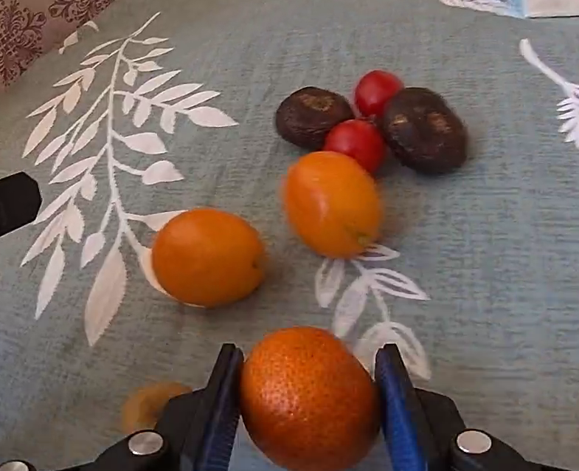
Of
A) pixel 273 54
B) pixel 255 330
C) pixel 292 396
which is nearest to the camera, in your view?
pixel 292 396

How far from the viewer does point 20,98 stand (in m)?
0.371

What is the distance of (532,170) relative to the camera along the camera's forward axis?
7.20 inches

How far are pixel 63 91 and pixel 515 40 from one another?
14.20 inches

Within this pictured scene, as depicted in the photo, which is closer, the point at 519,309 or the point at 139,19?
the point at 519,309

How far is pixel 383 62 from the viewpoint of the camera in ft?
0.872

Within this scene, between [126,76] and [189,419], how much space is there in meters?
0.326

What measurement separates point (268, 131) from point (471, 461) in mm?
207

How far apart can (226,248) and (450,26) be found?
9.18 inches

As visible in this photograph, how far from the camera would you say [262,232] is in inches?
7.80

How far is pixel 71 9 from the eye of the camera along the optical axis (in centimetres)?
53.6

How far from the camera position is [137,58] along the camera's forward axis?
1.187 ft

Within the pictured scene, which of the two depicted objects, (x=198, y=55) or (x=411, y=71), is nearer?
(x=411, y=71)

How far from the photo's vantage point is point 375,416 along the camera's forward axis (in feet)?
0.338

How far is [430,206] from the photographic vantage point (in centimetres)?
18.5

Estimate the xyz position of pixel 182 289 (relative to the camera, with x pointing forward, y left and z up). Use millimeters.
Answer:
(162, 39, -20)

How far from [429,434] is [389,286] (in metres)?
0.090

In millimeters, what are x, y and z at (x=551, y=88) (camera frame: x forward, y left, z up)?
(216, -147, 84)

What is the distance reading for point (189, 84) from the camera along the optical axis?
30.8 cm

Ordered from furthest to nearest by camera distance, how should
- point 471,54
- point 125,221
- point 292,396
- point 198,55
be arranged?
1. point 198,55
2. point 471,54
3. point 125,221
4. point 292,396

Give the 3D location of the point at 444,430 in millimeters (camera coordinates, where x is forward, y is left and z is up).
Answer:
(80, -30, -39)

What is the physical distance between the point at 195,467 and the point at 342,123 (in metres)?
0.164

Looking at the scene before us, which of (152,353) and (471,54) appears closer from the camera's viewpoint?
(152,353)
